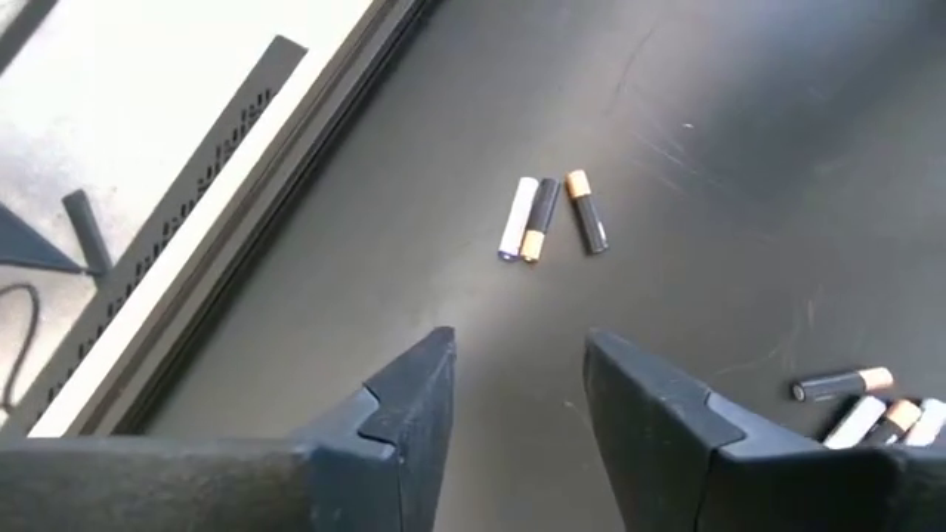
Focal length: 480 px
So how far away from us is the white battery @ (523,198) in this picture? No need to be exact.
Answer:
approx. 256 mm
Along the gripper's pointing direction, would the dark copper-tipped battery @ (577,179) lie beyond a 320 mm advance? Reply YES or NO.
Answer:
NO
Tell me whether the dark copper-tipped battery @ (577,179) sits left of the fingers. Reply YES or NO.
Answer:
NO
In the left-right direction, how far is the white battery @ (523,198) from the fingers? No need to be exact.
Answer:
14 mm right
